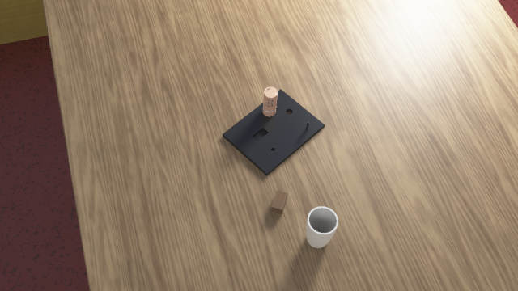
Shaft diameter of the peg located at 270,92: 0.03m
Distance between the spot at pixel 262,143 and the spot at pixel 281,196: 0.13m
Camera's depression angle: 58 deg
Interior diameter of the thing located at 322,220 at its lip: 0.05m
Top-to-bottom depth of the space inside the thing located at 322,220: 0.07m
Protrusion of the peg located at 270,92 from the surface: 0.06m
